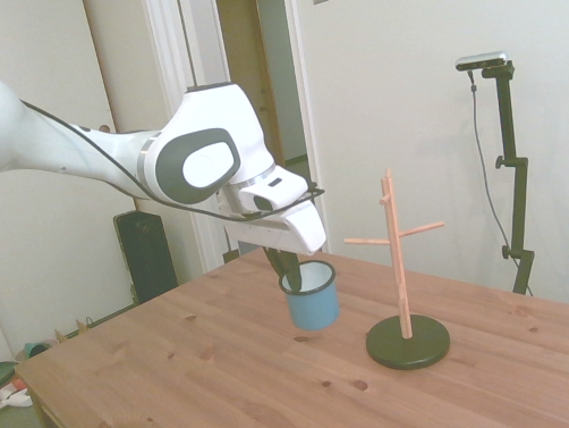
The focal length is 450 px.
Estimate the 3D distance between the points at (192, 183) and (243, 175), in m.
0.089
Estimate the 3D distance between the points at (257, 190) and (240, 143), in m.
0.067
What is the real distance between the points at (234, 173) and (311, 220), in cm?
12.4
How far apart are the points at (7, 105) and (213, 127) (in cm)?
21.4
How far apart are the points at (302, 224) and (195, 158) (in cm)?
16.5
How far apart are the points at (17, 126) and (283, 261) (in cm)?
39.0
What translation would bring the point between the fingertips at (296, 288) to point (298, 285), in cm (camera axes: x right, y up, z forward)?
0.5, 0.8, -1.0
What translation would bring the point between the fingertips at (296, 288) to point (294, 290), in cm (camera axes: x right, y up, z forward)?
-0.2, 0.2, -1.7
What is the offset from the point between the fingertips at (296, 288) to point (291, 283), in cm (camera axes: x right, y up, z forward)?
-0.5, 1.4, -2.4
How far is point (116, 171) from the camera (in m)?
0.593
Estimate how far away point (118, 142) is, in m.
0.595
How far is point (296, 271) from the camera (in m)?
0.721
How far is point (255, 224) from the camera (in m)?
0.683
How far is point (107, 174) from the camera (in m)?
0.588
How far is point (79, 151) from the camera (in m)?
0.554
